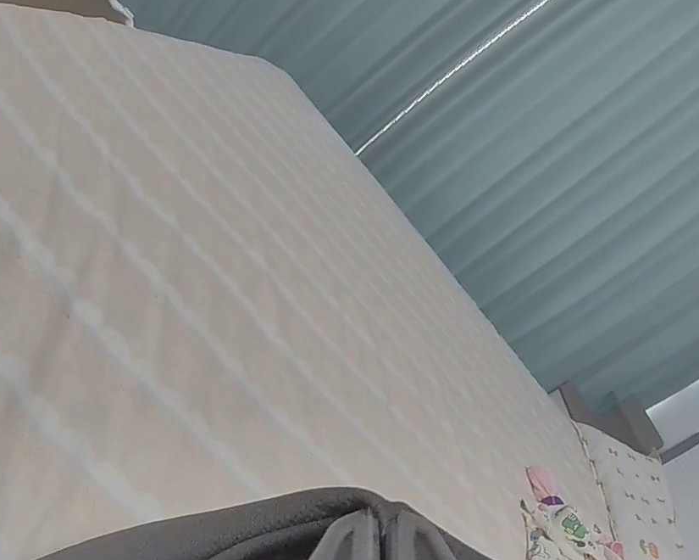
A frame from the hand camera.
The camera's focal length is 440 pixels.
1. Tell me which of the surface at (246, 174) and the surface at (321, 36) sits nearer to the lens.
surface at (246, 174)
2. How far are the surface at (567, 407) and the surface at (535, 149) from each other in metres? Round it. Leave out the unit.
1.1
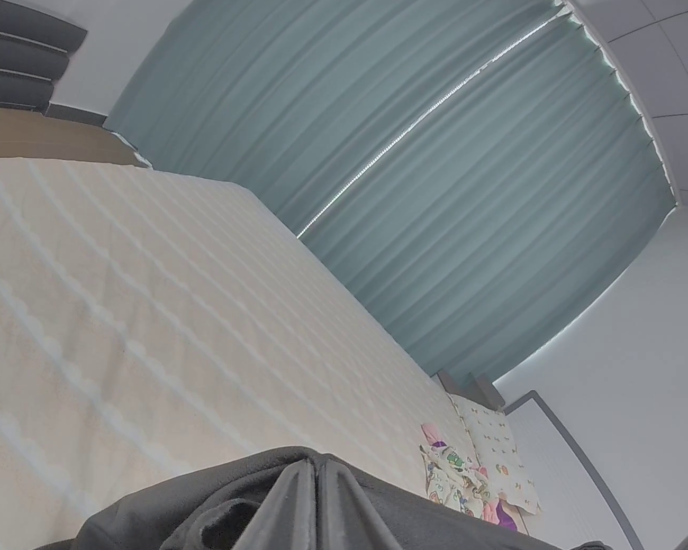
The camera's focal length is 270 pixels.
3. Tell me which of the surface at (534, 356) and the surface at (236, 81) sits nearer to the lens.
surface at (236, 81)
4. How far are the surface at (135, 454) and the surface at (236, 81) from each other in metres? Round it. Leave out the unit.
1.9
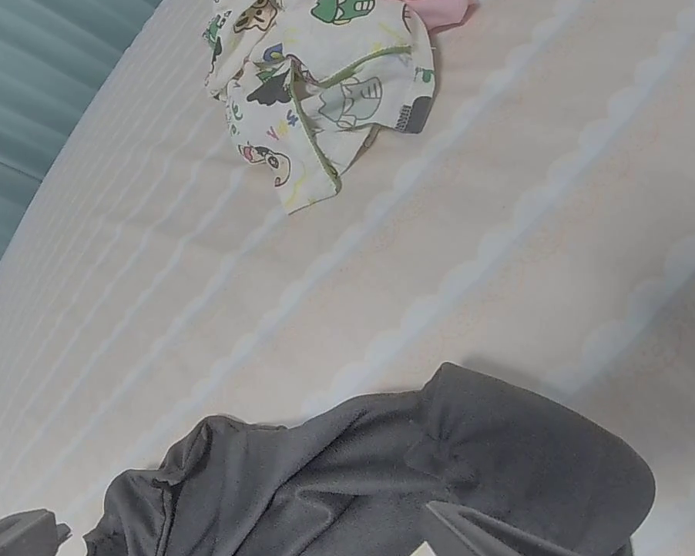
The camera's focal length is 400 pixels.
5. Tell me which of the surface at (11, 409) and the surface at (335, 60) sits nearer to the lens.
surface at (335, 60)
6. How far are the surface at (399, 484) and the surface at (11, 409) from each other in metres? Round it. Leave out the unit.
0.8
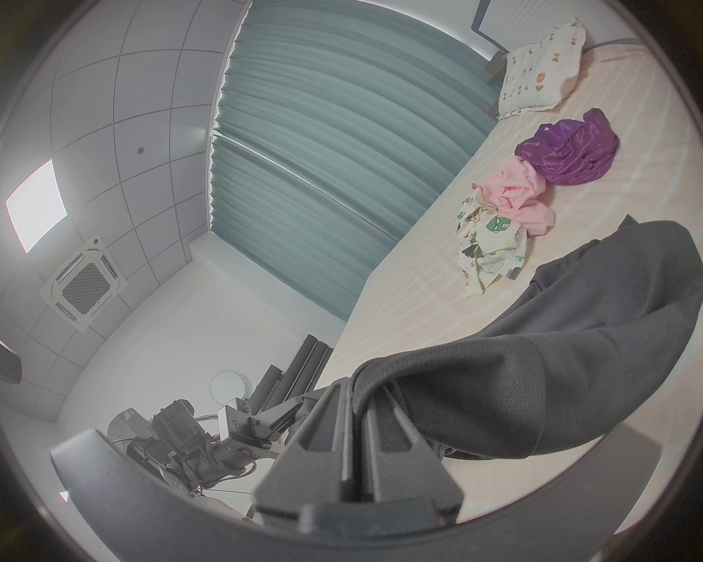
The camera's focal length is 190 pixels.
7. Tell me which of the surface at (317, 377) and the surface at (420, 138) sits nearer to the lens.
surface at (420, 138)
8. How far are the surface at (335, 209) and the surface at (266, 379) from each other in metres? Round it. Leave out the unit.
2.1
